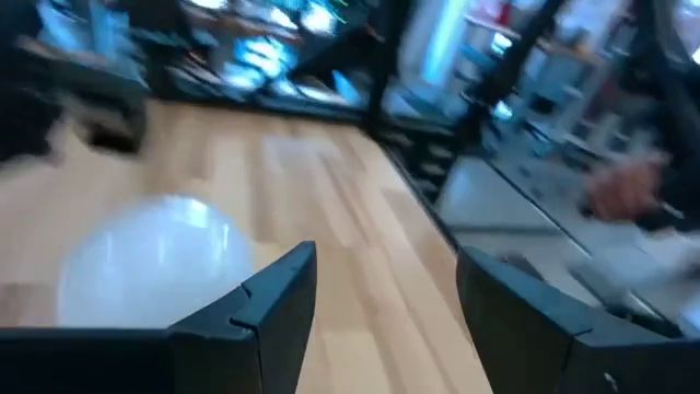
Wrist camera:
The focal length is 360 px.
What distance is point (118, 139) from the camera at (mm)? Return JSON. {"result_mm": 178}
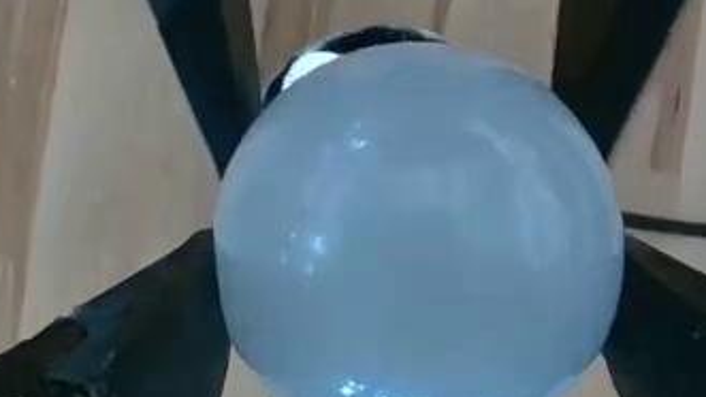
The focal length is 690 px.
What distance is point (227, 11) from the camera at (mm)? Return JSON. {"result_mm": 98}
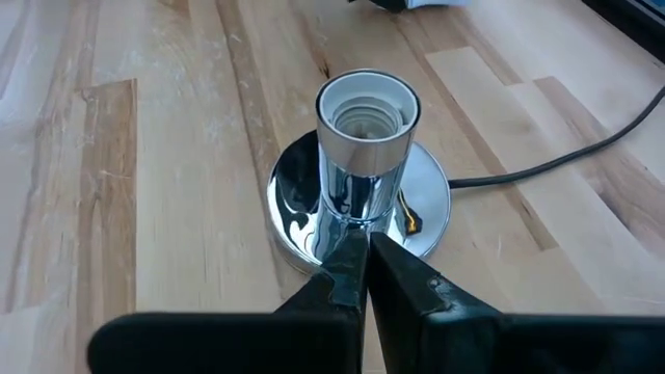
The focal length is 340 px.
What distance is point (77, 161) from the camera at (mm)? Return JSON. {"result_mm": 207}
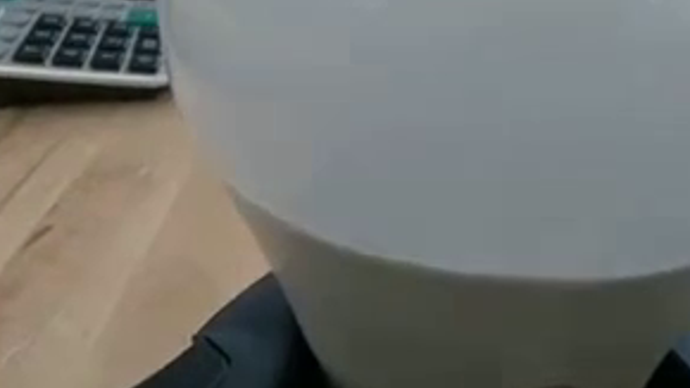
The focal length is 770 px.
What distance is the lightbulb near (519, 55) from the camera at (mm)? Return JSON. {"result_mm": 49}
